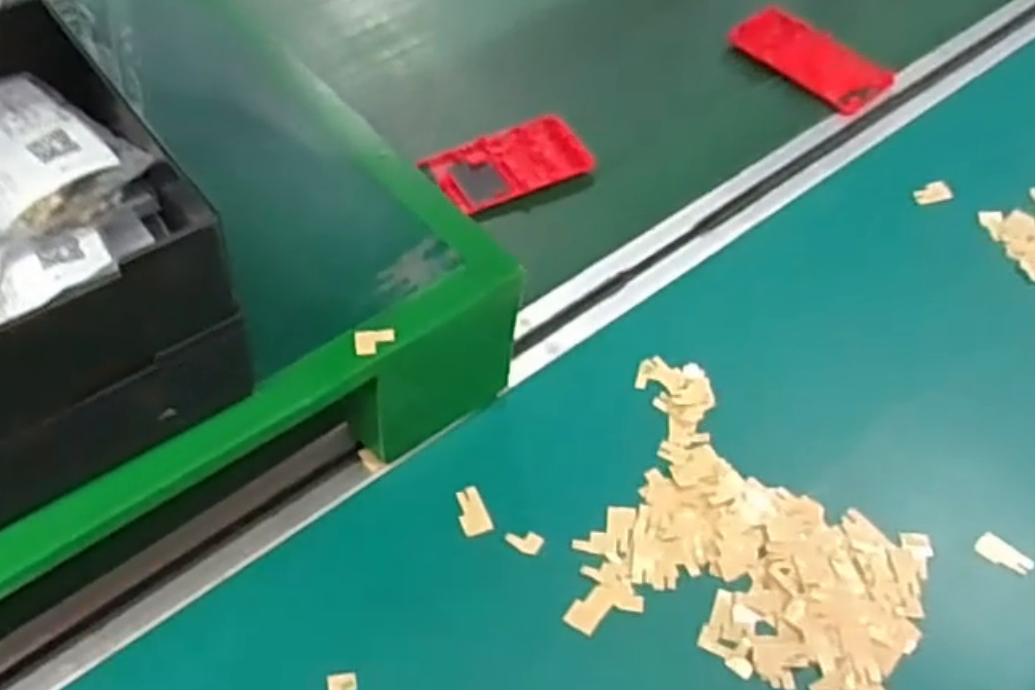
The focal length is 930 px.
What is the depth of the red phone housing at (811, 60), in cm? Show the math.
Endpoints: (743, 20), (875, 99)
Actual size ~ 12.2 cm
Size in the image = sqrt((875 - 743)**2 + (99 - 20)**2) = 154 px
Depth = focal length * actual size / size in the image = 930 * 12.2 / 154 = 73.7 cm
